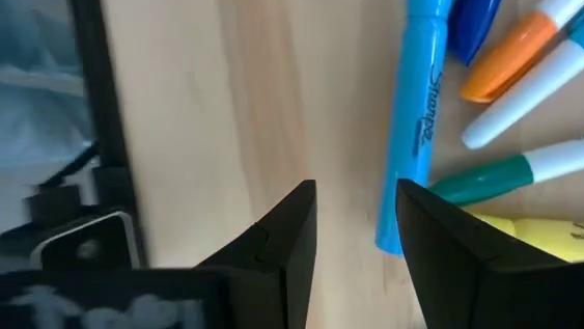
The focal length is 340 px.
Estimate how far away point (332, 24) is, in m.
0.14
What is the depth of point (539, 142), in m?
0.13
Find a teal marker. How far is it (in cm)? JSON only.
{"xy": [469, 188], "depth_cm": 13.2}
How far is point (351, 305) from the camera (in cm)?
16.2
